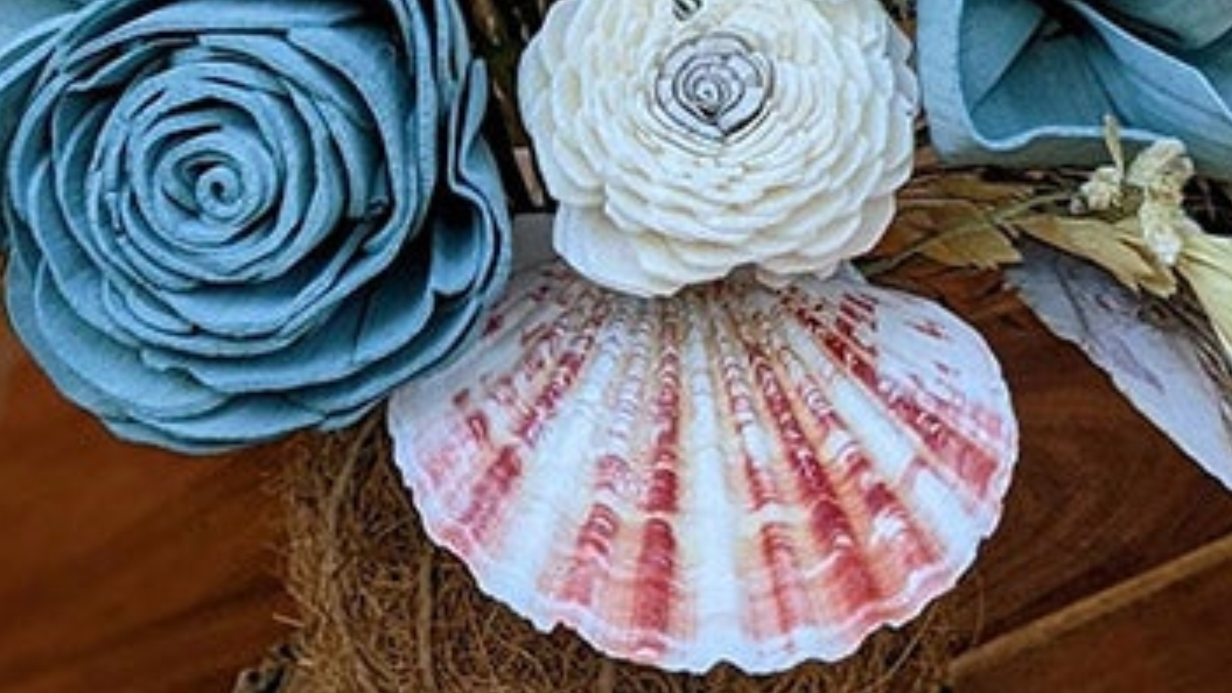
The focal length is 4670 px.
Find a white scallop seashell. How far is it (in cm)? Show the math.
Position in the image: (712, 463)
Edges: (397, 456), (1006, 463)
Size in pixels = √((1006 − 397)² + (463 − 456)²) = 609 px
True size ≈ 7.0 cm
Distance = focal length × true size ÷ size in pixels = 4670 × 7.0 ÷ 609 = 53.7 cm
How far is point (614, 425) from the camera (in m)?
0.54
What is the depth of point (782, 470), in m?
0.54
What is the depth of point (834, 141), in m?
0.53
